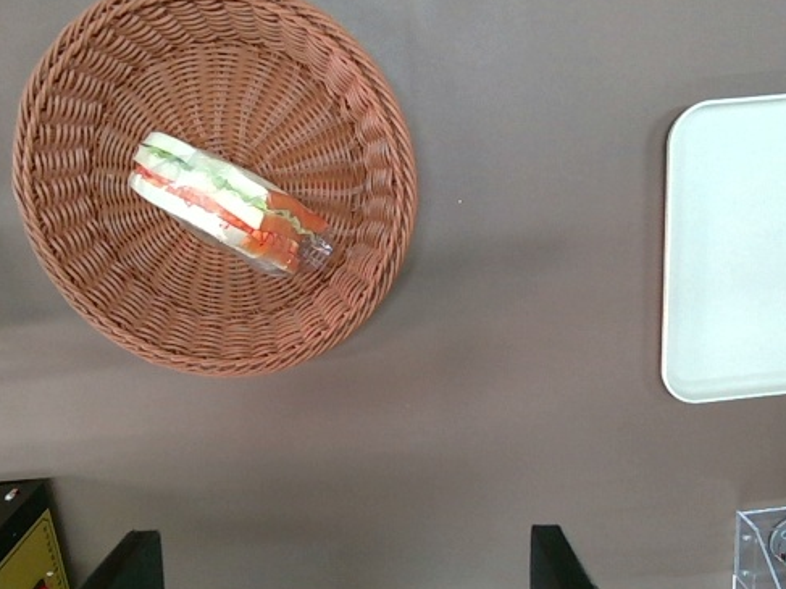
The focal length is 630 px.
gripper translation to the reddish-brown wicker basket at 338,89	Left 2.5 cm / up 16.4 cm / forward 34.7 cm
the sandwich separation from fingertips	28.9 cm
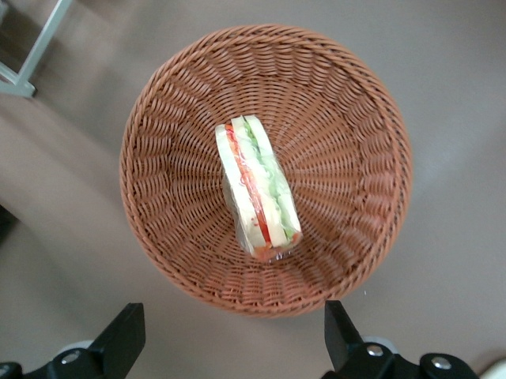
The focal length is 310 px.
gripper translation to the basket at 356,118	Right 11.9 cm / up 10.3 cm / forward 17.5 cm
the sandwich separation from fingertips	11.8 cm
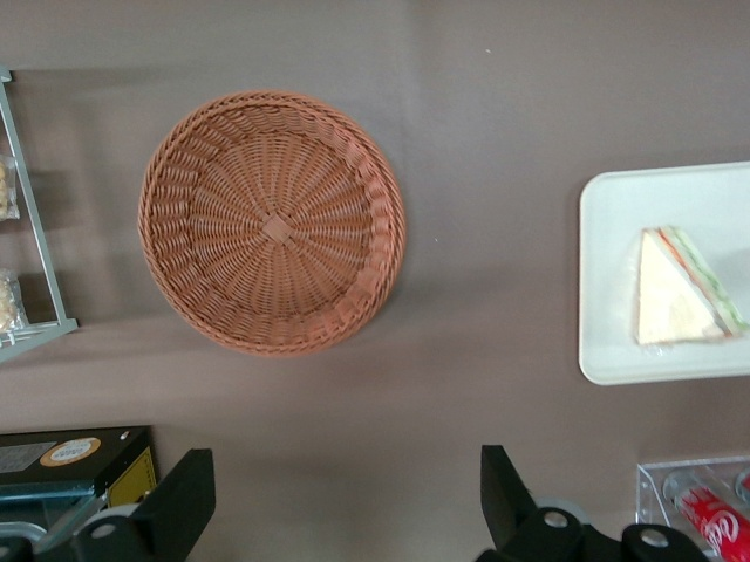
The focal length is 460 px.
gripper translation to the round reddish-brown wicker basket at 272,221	Left 11.3 cm / up 6.7 cm / forward 39.7 cm
